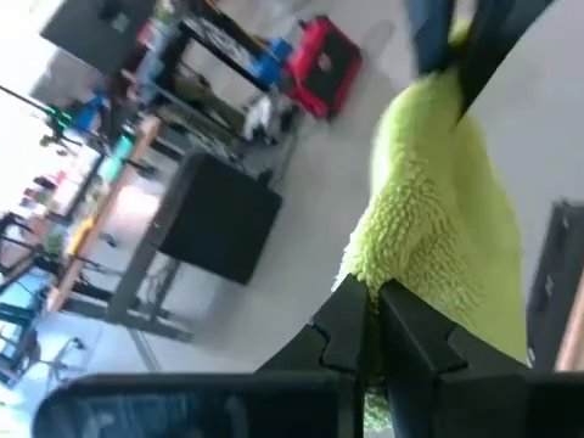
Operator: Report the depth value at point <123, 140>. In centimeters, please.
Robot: The depth is 255.6 cm.
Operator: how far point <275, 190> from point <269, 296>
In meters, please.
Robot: Estimated: 0.777 m.
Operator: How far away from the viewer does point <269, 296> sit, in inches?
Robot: Close to 86.1 in.
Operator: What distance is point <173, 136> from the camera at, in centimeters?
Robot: The depth is 281.2 cm.
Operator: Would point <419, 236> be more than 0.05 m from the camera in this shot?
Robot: Yes.
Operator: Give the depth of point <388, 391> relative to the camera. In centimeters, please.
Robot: Approximately 8.5 cm.
